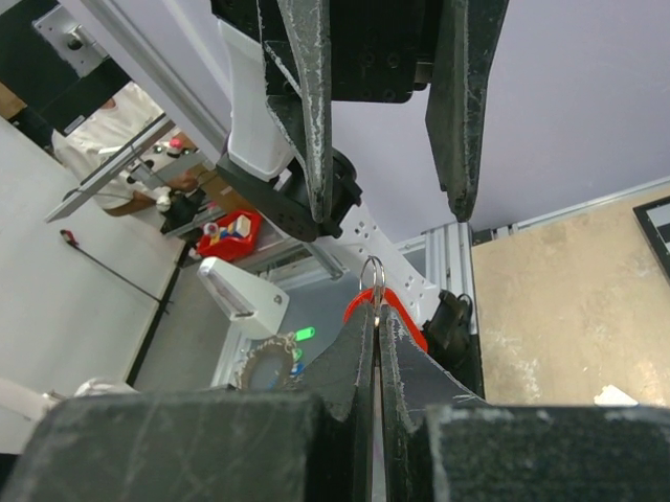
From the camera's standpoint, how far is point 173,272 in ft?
10.403

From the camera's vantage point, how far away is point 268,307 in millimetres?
982

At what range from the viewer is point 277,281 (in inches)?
44.00

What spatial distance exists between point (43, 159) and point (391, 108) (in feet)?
8.303

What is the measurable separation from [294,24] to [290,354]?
83.2cm

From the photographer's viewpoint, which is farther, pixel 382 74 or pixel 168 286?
pixel 168 286

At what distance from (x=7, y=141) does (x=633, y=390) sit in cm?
292.9

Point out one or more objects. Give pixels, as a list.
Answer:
- thin metal keyring [378,274]

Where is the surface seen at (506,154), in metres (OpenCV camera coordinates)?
(0.303, -0.172, 0.780)

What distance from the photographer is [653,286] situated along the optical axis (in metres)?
0.599

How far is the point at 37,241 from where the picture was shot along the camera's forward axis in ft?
8.093

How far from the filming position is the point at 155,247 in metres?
3.113

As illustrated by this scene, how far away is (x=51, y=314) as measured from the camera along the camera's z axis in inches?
94.85

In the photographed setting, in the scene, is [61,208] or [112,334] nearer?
[61,208]

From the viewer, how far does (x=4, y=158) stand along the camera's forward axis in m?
2.457

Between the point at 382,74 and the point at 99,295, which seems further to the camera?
the point at 99,295

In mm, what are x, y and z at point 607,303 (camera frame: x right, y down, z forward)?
(398, 77, 623)

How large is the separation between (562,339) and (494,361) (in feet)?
0.346
